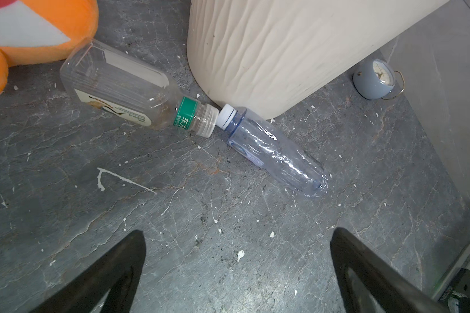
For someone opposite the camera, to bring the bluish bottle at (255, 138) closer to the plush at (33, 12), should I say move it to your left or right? Right.
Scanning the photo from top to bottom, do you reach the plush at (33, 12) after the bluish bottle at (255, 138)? No.
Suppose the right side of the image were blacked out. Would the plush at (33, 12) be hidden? No.
